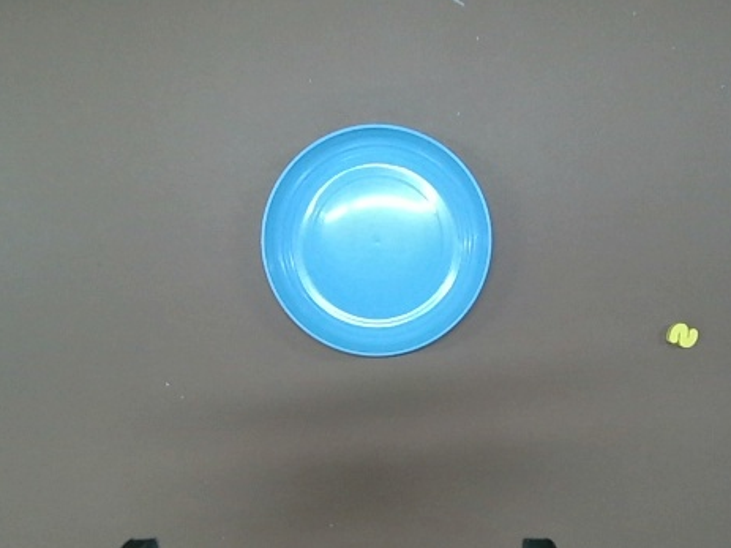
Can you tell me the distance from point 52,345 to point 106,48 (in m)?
0.27

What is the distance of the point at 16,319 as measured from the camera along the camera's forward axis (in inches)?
22.36

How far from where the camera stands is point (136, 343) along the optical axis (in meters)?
0.56

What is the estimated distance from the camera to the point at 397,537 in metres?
0.56

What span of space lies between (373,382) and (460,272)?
127mm

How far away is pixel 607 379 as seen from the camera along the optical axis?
0.55 metres

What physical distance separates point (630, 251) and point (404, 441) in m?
0.27

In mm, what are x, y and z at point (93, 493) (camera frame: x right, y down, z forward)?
(-258, 209, 570)

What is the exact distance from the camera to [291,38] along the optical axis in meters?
0.55

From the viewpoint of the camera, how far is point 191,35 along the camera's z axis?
1.817ft

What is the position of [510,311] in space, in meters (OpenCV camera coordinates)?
(0.131, 0.035, 0.548)

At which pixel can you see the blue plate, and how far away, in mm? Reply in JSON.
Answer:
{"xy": [376, 242], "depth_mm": 545}

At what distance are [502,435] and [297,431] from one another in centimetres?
18.9

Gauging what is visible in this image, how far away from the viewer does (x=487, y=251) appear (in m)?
0.52

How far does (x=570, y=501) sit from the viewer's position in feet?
1.80
